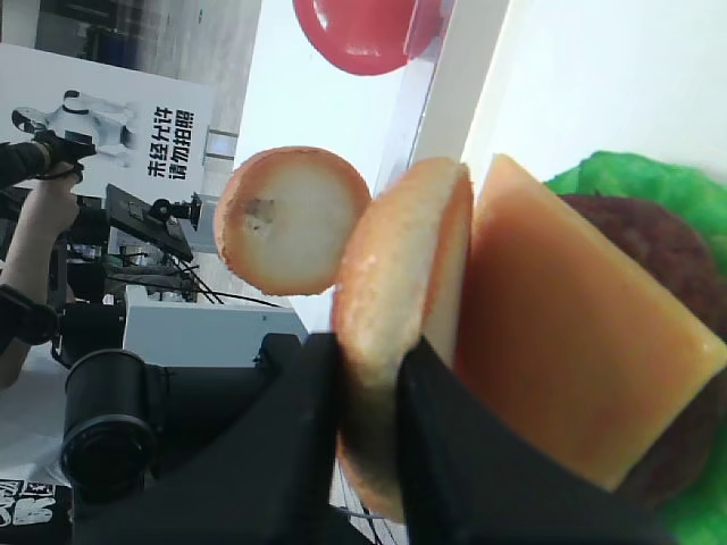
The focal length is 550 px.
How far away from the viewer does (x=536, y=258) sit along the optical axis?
5.64 inches

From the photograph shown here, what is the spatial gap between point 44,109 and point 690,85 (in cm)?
271.9

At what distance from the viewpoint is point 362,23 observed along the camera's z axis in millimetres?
284

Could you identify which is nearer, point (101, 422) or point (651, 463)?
point (651, 463)

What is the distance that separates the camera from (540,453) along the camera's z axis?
0.074 metres

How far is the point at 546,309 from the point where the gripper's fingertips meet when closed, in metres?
0.047

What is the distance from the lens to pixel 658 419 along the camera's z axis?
0.371ft

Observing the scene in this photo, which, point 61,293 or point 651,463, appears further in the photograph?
point 61,293

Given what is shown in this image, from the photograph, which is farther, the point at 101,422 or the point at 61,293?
the point at 61,293

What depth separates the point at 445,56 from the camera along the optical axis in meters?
0.264

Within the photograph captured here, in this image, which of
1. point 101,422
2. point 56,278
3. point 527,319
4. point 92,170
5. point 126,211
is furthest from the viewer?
point 92,170

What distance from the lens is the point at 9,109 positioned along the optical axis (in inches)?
92.08

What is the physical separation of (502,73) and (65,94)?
260.9cm

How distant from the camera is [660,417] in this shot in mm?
113

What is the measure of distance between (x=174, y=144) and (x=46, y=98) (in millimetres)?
540

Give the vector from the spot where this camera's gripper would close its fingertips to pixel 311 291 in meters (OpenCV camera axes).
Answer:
(-0.034, -0.002, 0.222)

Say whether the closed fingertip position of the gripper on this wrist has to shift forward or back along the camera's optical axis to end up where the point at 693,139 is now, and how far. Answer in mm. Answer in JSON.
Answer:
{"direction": "forward", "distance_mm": 55}

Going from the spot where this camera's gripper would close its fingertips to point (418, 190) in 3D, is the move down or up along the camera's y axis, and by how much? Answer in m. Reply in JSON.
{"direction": "up", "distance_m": 0.040}

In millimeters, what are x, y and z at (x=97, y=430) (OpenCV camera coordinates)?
(-180, 118, 374)

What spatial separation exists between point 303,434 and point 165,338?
0.874 metres

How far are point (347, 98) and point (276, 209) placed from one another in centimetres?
14.8

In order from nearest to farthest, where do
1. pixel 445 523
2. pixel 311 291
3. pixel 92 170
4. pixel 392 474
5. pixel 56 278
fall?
pixel 445 523 → pixel 392 474 → pixel 311 291 → pixel 56 278 → pixel 92 170

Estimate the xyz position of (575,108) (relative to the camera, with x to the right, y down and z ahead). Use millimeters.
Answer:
(83, -58, 221)

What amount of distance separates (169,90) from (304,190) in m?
2.515

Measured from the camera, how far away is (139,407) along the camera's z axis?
0.401 metres

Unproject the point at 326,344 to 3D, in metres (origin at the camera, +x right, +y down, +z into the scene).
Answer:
(-0.008, 0.018, 0.110)

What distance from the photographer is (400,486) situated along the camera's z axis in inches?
4.44
